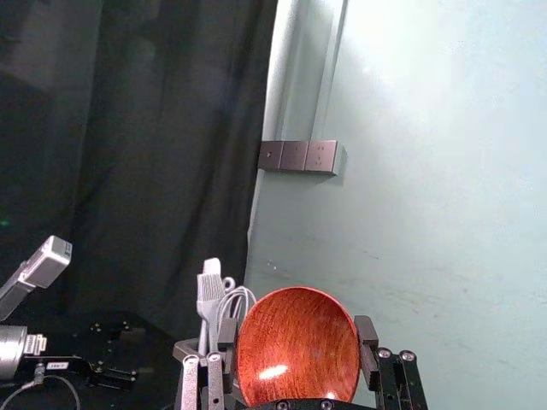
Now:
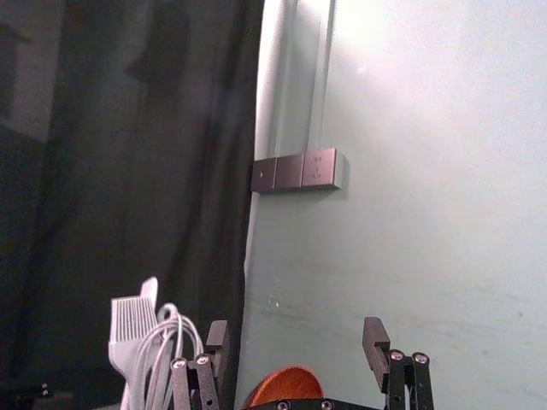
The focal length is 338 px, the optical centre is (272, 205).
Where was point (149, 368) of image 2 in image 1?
[220, 318]
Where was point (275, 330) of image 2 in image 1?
[272, 288]
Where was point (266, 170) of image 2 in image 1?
[273, 151]
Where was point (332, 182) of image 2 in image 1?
[331, 170]
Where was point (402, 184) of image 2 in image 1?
[389, 178]
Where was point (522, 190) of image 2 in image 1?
[482, 196]
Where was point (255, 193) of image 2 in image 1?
[260, 170]
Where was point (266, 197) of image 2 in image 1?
[270, 174]
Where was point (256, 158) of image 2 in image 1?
[264, 138]
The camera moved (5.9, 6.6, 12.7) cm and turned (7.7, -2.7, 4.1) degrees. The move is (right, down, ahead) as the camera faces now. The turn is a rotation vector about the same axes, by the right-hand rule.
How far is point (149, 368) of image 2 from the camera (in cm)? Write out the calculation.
Match in image 1: (220, 318)
Lens distortion: small
With the camera's turn undone = (220, 318) rotated by (-7.7, 2.7, -4.1) degrees = (244, 373)
Shift in x = 244 - 149 = 95 px
Pixels from centre = 244 - 272 = -28 px
Depth = (focal length * move right - pixels from centre * move ahead) / shift = (338 * 5.9 - (-28) * 12.7) / 95 = (1994.2 - (-355.6)) / 95 = 2349.8 / 95 = 24.7 cm
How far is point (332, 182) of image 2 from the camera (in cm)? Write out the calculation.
Match in image 1: (331, 170)
Lens distortion: small
With the camera's turn undone = (331, 170) rotated by (-7.7, 2.7, -4.1) degrees = (346, 211)
Shift in y = 211 - 182 = 29 px
Pixels from centre = 211 - 205 = 6 px
Depth = (focal length * move down - pixels from centre * move ahead) / shift = (338 * 6.6 - 6 * 12.7) / 29 = (2230.8 - 76.2) / 29 = 2154.6 / 29 = 74.3 cm
